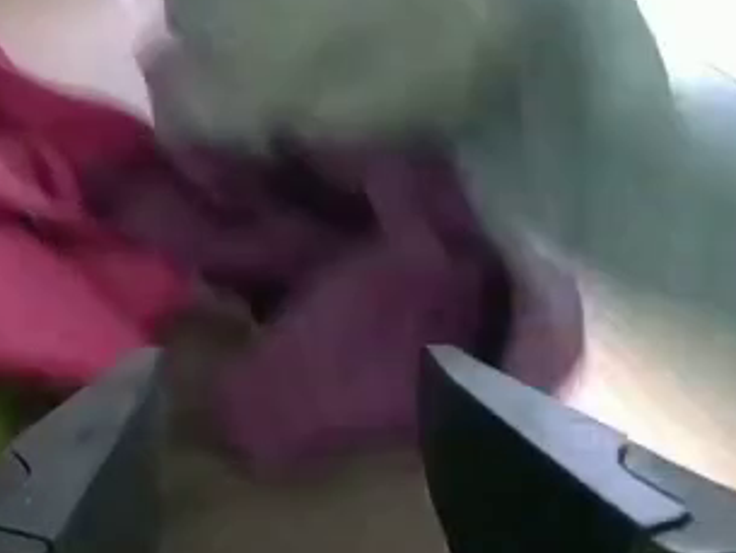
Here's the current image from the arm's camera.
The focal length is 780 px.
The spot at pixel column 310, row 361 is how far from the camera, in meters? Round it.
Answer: From where the picture was taken, the spot at pixel column 310, row 361 is about 0.22m away.
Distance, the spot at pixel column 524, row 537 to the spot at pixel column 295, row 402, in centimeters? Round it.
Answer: Measured point to point, the spot at pixel column 524, row 537 and the spot at pixel column 295, row 402 are 14cm apart.
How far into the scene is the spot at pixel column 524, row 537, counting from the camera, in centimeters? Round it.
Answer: Along the camera's viewing axis, the spot at pixel column 524, row 537 is 8cm out.
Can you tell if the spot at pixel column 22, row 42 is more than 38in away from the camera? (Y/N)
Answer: N.
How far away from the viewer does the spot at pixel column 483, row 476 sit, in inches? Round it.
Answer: The spot at pixel column 483, row 476 is at a depth of 3in.
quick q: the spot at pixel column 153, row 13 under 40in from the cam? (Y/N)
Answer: Y.
